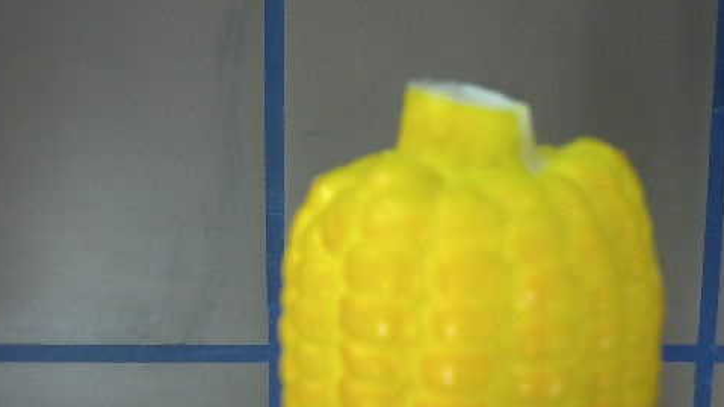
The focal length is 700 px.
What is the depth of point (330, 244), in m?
0.11
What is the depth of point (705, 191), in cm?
37.5
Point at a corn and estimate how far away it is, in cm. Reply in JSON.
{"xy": [470, 321], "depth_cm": 10.1}
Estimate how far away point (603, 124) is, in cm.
36.8
